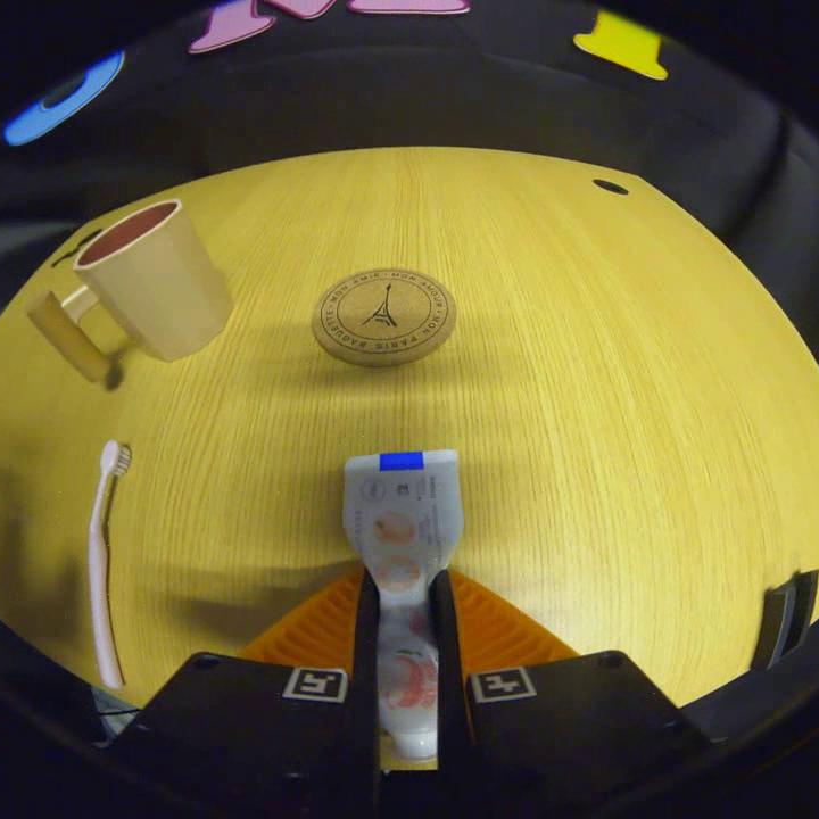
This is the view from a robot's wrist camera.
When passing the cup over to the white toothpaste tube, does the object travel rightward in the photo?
Yes.
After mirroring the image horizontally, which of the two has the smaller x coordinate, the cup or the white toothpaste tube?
The white toothpaste tube.
